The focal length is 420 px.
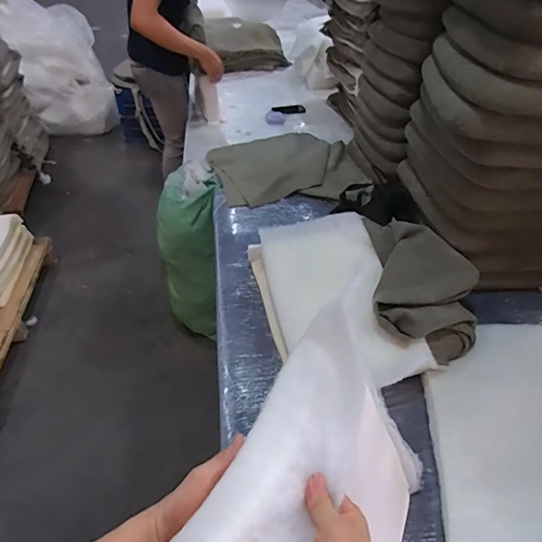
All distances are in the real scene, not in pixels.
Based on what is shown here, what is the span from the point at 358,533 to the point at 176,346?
147.7cm

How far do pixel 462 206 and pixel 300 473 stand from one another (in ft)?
2.740

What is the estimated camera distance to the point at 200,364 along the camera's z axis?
175.7cm

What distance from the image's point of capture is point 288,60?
2.502m

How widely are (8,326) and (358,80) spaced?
1.717 meters

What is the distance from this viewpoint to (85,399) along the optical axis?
5.495ft

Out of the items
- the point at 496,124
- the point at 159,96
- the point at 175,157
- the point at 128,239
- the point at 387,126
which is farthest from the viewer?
the point at 128,239

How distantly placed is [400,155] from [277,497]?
1.180m

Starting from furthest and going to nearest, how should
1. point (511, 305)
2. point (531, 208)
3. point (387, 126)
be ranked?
point (387, 126) → point (511, 305) → point (531, 208)

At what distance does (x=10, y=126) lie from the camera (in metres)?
2.432

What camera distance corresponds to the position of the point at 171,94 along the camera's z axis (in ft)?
6.031

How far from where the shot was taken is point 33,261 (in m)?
1.993

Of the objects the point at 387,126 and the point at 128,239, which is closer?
the point at 387,126

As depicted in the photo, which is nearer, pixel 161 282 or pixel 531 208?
pixel 531 208

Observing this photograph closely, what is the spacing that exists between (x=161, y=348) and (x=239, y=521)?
1.463 m

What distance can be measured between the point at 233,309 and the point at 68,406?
984 millimetres

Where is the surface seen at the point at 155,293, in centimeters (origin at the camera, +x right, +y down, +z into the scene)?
(-53.2, 10.5, 193.5)

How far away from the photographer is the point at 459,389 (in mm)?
878

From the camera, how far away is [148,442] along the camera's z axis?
5.310 ft

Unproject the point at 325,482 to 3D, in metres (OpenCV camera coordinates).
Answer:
(0.058, 0.225, 0.445)

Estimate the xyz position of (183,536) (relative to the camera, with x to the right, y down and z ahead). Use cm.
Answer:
(-8.5, 25.8, 40.6)

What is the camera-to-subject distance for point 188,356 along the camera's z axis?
1774 mm
